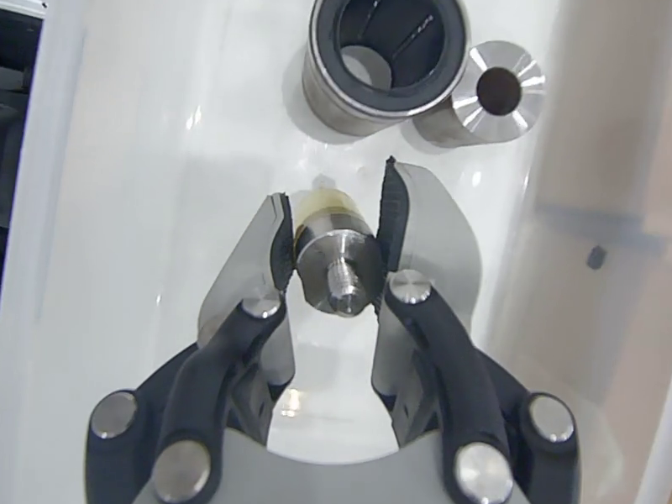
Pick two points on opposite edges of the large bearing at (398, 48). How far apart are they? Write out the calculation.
True span ~ 4.9 cm
Endpoints: (309, 37), (464, 57)
Apparent span = sqrt((464 - 309)**2 + (57 - 37)**2) = 156 px
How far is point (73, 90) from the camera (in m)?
0.091
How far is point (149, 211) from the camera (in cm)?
18.4
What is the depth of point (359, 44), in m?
0.186
